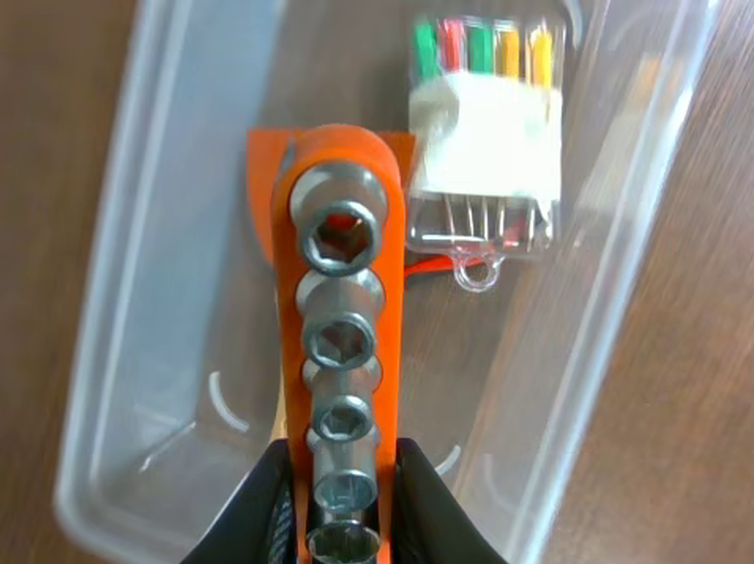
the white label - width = 6.7cm
